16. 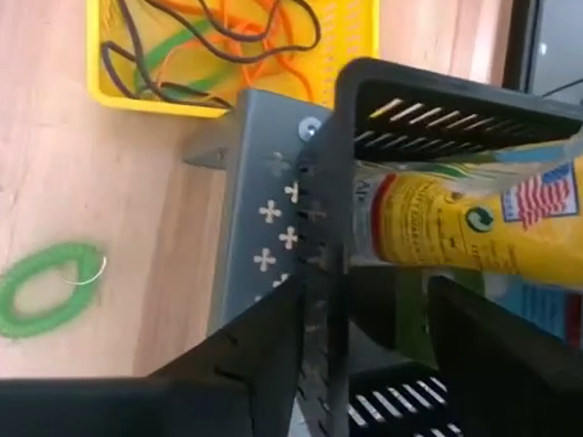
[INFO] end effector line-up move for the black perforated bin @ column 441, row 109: right: 2 cm / up: 4 cm
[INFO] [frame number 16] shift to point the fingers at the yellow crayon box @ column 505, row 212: right: 3 cm / up: 2 cm
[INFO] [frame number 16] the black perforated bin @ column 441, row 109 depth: 12 cm
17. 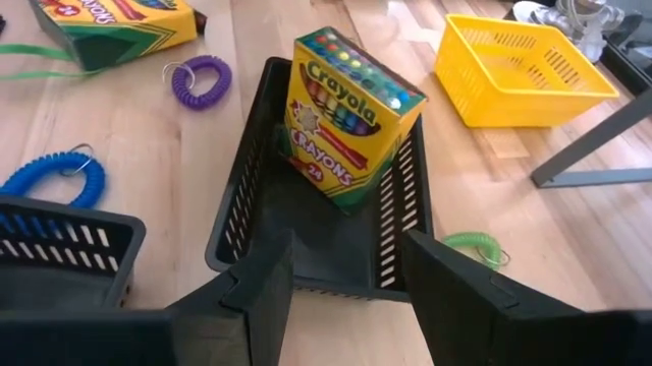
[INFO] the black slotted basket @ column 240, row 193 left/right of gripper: left
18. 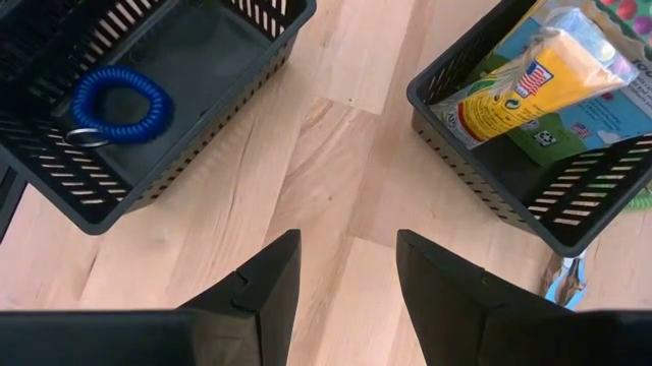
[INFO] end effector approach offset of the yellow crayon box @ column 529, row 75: 4 cm
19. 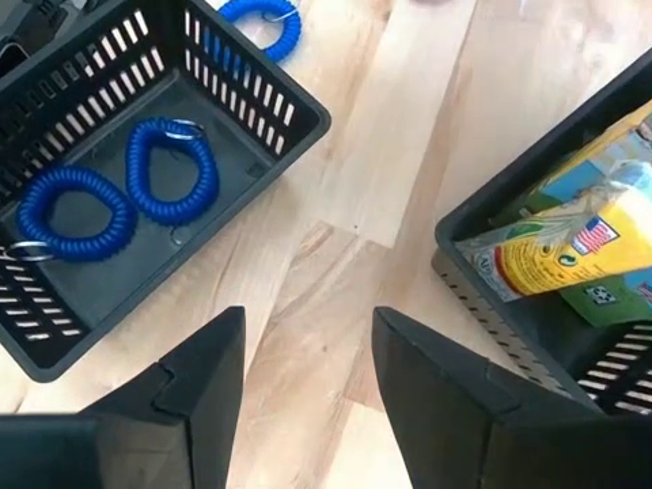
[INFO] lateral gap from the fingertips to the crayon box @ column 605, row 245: right: 10 cm
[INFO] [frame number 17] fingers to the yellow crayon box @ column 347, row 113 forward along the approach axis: 9 cm
